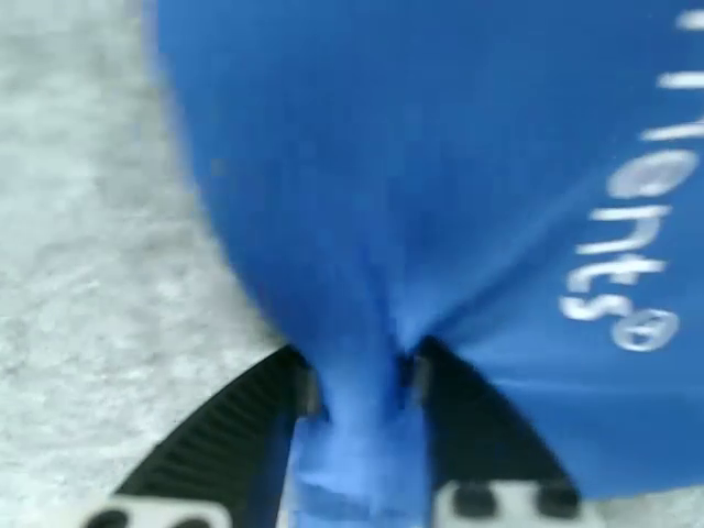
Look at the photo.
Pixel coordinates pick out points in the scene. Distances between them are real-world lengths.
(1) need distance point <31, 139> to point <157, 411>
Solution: That's roughly 7 cm.
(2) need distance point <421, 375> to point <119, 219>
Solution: That's roughly 7 cm.
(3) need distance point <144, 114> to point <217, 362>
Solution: That's roughly 6 cm.
